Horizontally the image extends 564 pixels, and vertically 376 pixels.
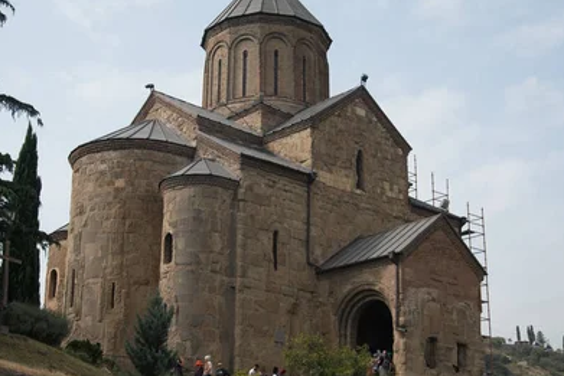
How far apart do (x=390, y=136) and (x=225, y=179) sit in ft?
23.7

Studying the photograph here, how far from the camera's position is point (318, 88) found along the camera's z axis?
2939 centimetres

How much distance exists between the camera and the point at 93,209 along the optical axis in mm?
22548

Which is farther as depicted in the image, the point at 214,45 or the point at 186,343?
the point at 214,45

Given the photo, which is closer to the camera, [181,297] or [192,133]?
[181,297]

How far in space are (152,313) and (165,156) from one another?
19.8 ft

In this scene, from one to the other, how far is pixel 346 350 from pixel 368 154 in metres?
8.65

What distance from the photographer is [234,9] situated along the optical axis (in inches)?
1162

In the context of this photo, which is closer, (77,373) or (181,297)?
(77,373)

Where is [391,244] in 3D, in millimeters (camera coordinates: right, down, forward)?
(2767, 1420, 22038)

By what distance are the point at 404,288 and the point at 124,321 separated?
6.88 meters

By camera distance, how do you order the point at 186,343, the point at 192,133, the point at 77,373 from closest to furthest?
the point at 77,373 < the point at 186,343 < the point at 192,133

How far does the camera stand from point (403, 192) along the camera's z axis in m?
27.0

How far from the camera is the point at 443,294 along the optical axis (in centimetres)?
2152

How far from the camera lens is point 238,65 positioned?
28802 mm

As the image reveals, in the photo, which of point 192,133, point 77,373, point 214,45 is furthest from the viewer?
point 214,45

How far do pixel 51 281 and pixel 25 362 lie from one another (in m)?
12.1

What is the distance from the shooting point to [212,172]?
2193 cm

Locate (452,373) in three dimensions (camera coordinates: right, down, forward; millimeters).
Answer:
(4099, 4481, 21026)

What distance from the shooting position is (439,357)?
20.9 meters

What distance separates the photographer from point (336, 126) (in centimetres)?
2574

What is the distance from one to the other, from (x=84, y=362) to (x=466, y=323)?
1008 cm

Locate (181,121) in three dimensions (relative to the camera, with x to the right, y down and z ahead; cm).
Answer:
(-295, -194, 2539)
